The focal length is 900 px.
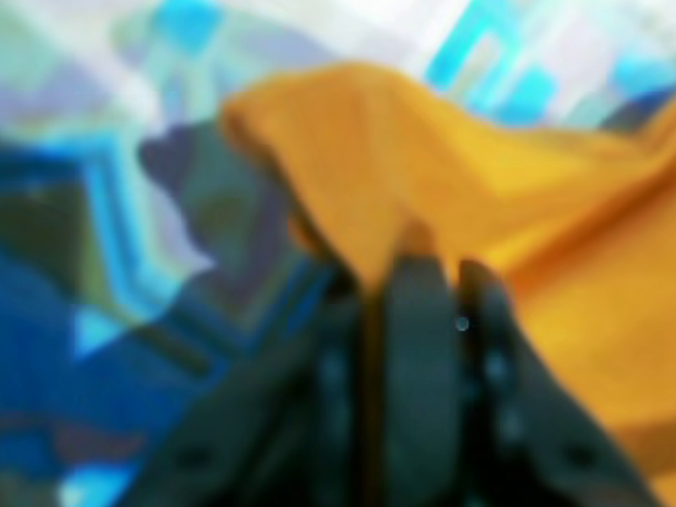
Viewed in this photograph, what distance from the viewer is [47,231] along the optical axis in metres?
0.14

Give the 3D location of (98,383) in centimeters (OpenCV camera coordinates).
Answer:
(-3.6, 2.0, 14.0)

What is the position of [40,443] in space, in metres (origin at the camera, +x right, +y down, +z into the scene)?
(-0.045, 0.029, 0.139)

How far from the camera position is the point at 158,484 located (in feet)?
0.27

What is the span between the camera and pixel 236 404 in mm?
95

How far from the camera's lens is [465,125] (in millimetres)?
141

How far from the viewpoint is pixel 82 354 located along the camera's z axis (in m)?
0.14

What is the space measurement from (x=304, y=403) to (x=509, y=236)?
5.7 cm

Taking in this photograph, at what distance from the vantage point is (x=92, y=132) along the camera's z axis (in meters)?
0.14

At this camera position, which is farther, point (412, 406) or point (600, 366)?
point (600, 366)

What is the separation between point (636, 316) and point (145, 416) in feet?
0.27

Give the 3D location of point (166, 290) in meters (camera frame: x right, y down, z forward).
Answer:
(-0.026, 0.006, 0.140)

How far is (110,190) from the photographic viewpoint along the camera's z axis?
0.448ft

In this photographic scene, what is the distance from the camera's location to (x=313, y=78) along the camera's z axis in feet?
0.45

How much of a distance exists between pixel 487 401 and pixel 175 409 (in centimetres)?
6.5

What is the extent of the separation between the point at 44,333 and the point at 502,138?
76mm

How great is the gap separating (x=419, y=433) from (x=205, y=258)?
0.06 metres

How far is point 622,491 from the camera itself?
0.08 metres

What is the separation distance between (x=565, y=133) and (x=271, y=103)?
1.92 inches
